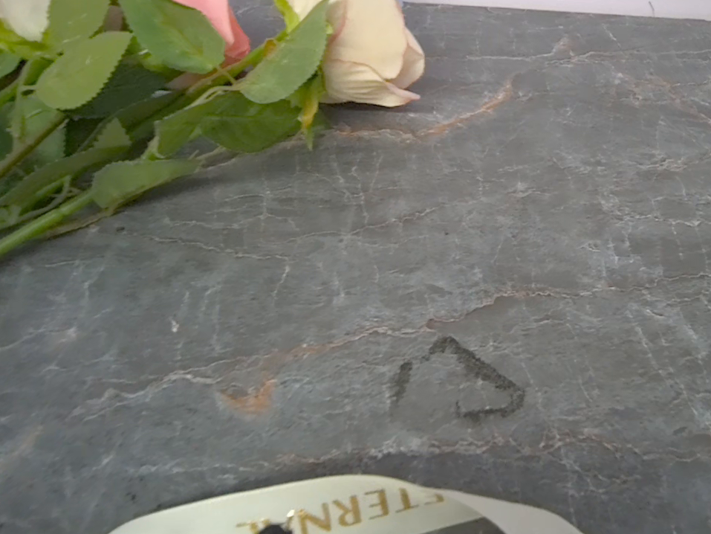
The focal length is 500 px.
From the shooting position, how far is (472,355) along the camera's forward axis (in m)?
0.191

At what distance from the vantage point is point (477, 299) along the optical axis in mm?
206

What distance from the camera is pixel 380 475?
17.1cm

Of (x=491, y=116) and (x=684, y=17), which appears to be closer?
(x=491, y=116)

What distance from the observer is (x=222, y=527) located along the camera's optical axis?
17.3cm

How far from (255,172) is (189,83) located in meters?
0.046

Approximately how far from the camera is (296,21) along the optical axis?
0.264 metres

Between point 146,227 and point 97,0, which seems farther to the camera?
point 146,227

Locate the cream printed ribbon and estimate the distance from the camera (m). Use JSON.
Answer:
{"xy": [371, 509], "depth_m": 0.165}

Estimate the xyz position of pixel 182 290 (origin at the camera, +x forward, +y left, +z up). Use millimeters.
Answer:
(239, 67, -9)

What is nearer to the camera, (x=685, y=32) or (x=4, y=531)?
(x=4, y=531)

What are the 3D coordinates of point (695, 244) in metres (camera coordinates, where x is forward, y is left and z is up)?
(0.200, -0.156, 0.010)

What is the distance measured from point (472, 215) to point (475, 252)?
22mm

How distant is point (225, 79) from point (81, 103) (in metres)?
0.059

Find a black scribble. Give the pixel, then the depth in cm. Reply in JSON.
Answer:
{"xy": [462, 379], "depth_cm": 18.5}

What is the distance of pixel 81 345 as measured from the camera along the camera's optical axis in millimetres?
230

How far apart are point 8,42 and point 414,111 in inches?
7.00

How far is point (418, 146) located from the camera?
275 millimetres

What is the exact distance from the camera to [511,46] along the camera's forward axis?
33.0 centimetres
